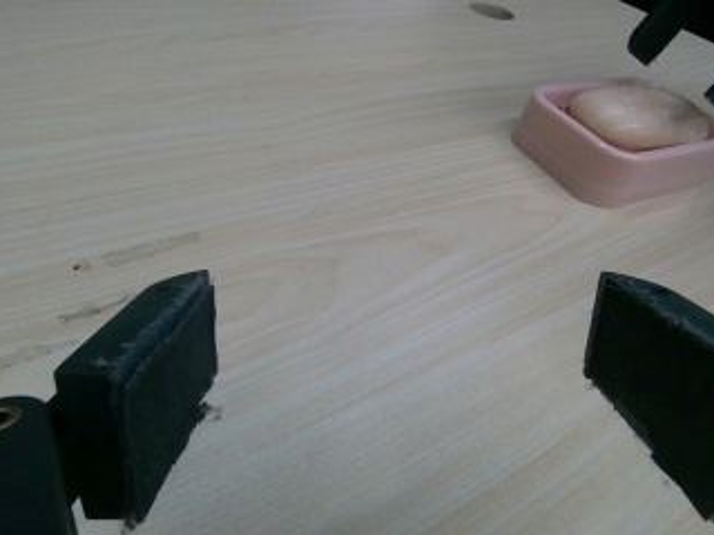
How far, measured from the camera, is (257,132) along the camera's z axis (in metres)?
0.280

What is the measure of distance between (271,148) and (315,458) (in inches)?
6.92

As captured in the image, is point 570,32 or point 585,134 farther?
point 570,32

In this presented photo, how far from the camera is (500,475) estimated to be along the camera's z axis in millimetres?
164

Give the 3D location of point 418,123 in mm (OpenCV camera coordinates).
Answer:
(40, -94, 318)

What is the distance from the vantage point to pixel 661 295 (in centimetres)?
8.2

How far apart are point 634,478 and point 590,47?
1.441ft

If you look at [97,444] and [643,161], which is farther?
[643,161]

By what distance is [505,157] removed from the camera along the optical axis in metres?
0.306

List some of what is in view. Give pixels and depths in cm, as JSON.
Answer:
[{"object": "dish", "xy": [616, 179], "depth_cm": 27.3}]

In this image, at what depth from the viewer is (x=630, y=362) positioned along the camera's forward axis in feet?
0.278

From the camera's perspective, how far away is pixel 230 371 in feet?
0.575

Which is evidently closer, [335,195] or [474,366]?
[474,366]

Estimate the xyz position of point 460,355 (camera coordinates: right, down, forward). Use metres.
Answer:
(0.042, 0.036, 0.196)

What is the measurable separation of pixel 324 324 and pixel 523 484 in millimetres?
92

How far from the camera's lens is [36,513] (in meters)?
0.047

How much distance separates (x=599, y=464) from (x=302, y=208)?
167 mm

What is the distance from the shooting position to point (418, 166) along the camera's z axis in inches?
11.18
